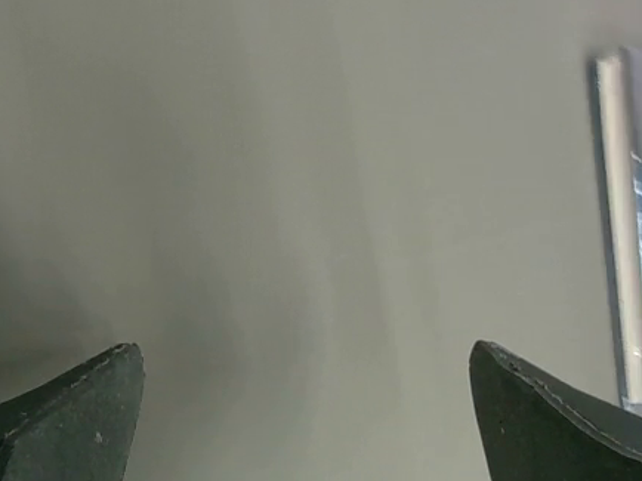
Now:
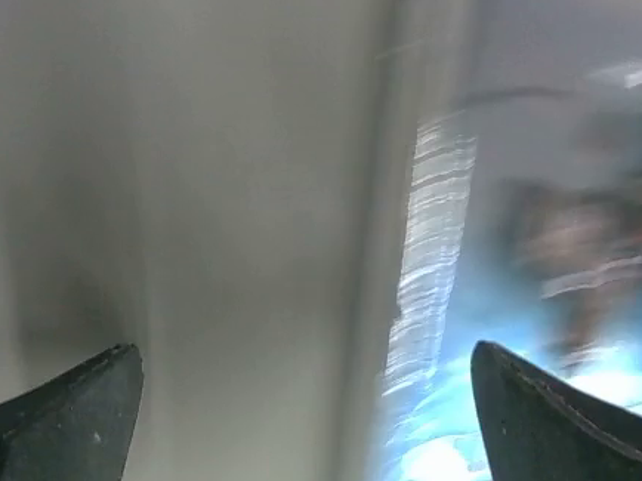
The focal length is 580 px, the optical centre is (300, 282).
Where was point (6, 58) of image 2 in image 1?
out of view
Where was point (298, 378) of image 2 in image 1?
out of view
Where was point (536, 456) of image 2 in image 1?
on the gripper
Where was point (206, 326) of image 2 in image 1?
out of view
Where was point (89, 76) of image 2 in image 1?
out of view
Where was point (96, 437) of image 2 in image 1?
on the gripper
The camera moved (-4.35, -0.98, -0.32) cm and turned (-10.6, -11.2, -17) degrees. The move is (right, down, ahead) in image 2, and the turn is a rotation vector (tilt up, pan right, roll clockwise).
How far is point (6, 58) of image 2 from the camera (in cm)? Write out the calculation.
Match in image 1: out of view, so can't triangulate
Depth ≈ 12.0 cm
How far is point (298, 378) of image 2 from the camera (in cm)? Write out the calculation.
Match in image 1: out of view, so can't triangulate
Depth ≈ 17.3 cm
